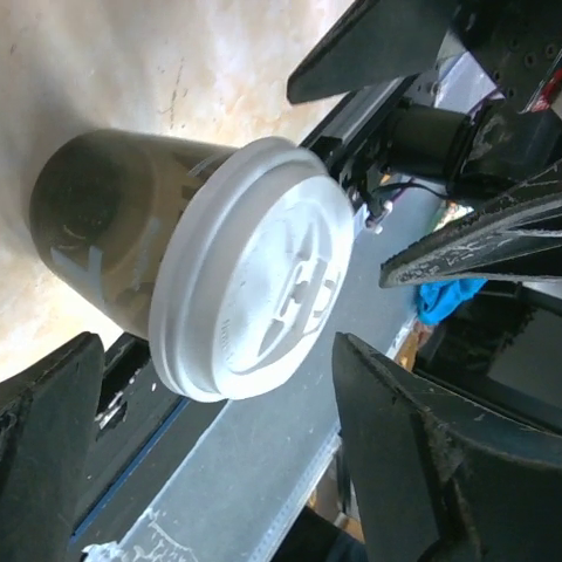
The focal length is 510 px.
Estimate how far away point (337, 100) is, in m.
0.37
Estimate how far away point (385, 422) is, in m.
0.10
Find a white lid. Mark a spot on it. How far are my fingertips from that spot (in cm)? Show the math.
Where the fingertips would meet: pixel (215, 347), depth ≈ 14.9 cm
White lid: pixel (249, 278), depth ≈ 14.6 cm
Forward = object depth - fingertip depth = 14.6 - 14.9 = -0.3 cm
Right of the fingertips ≈ 1.0 cm
Down from the fingertips ≈ -2.0 cm
Total distance = √(forward² + right² + down²) = √((-0.3)² + 1.0² + (-2.0)²) = 2.3 cm
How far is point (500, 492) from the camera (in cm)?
6.2
